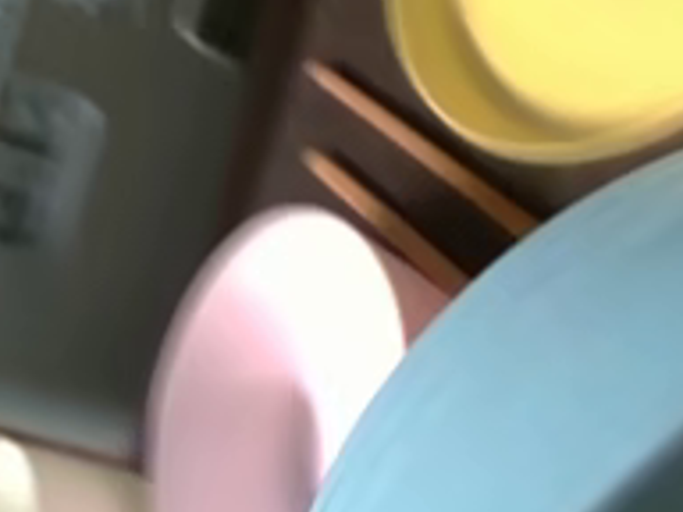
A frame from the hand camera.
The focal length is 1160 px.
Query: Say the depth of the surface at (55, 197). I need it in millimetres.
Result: Its depth is about 437 mm.
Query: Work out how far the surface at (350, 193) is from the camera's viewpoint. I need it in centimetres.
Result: The surface at (350, 193) sits about 38.6 cm away.
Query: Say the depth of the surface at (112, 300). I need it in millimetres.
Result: Somewhere near 454 mm.
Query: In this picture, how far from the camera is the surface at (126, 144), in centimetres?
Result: That's 44.7 cm.
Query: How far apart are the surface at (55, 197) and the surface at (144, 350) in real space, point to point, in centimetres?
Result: That's roughly 7.3 cm.
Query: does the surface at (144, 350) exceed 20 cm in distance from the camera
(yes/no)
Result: yes
